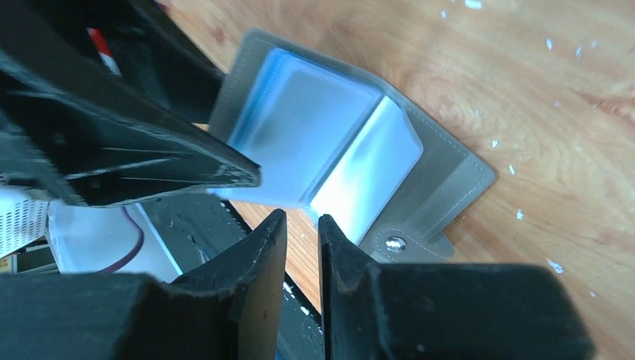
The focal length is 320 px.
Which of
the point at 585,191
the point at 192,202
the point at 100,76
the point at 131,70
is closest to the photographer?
the point at 100,76

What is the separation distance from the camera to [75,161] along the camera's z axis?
0.129 meters

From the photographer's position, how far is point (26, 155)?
115 mm

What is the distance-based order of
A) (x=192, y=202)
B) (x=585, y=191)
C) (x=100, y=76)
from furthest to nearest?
(x=192, y=202)
(x=585, y=191)
(x=100, y=76)

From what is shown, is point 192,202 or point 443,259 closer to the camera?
point 443,259

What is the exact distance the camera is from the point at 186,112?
0.174 m

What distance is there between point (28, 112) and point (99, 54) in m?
0.054

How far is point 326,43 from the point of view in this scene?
0.662 feet

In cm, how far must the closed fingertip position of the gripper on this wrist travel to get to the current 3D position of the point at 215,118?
6.4

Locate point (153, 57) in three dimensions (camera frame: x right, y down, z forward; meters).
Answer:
(-0.075, -0.056, 0.149)

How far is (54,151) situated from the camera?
0.119 meters

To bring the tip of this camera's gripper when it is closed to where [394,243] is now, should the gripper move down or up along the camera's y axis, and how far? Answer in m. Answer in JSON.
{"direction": "down", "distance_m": 0.019}

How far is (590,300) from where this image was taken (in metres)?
0.136

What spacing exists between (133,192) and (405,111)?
144 mm

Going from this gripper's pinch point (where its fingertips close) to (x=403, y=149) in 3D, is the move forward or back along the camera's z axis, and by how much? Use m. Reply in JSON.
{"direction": "forward", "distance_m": 0.027}

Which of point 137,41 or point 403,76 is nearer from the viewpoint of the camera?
point 137,41

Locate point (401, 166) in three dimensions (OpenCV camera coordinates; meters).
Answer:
(0.049, -0.007, 0.179)

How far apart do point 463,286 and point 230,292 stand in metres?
0.039

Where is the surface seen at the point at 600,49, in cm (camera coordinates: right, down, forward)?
(11.1, -5.0, 12.4)

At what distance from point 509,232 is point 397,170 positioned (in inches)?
2.45

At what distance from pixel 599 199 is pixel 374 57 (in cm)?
12.5

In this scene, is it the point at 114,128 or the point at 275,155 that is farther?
the point at 275,155

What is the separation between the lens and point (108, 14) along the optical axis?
0.135 meters

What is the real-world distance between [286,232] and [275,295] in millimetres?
40

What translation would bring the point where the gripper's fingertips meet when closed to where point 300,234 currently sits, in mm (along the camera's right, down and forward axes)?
(-4, 24, 90)

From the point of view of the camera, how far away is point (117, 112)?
0.111 m

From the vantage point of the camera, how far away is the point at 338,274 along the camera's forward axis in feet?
0.249
